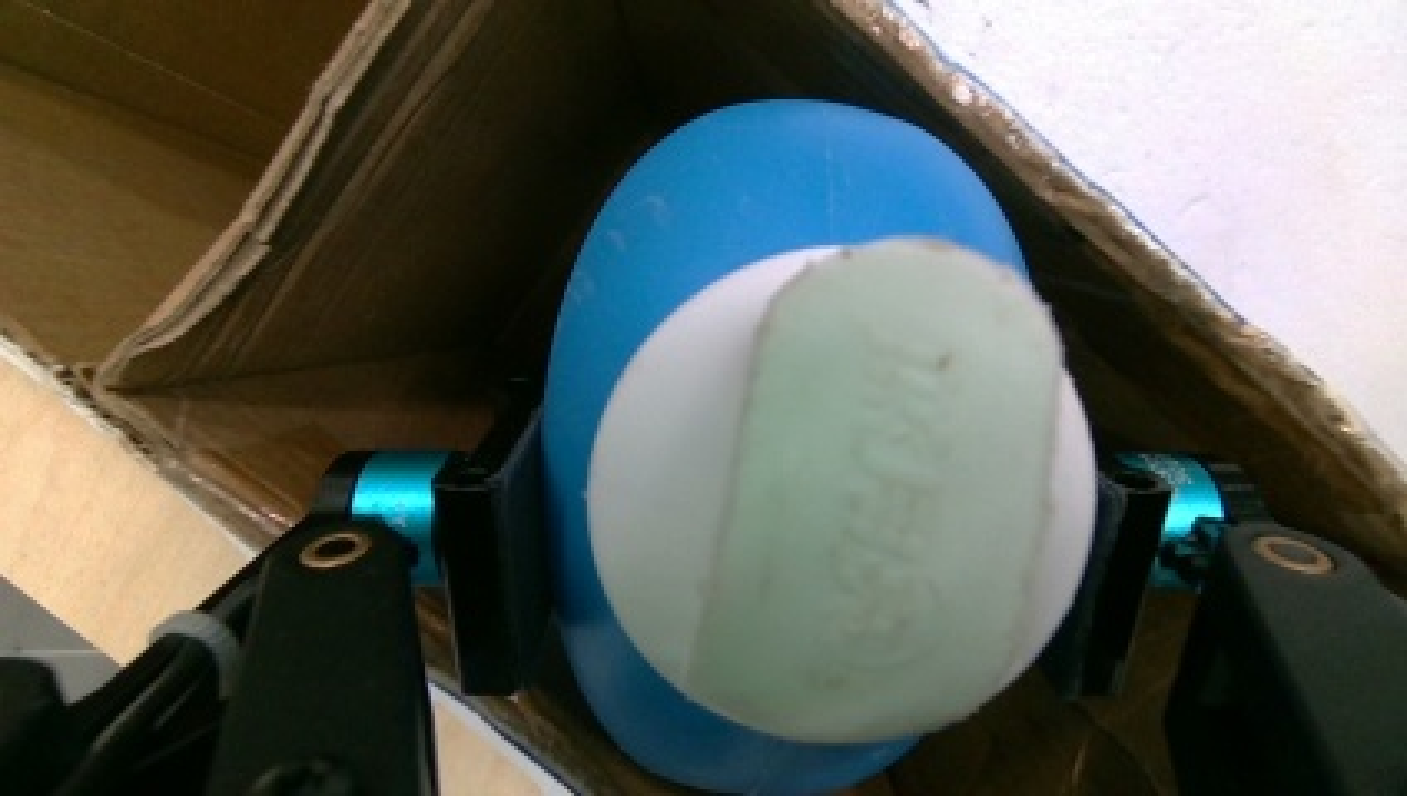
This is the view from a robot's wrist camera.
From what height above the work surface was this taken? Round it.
about 26 cm
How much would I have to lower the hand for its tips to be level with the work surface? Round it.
about 15 cm
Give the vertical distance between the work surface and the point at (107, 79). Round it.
about 8 cm
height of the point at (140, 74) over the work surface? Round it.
about 8 cm
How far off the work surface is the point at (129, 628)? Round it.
about 0 cm
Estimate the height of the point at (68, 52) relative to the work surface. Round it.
about 9 cm
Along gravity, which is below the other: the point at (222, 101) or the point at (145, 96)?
the point at (222, 101)
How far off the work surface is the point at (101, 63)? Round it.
about 9 cm
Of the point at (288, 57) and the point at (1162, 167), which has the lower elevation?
the point at (1162, 167)
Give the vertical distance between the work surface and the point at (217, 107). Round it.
about 5 cm
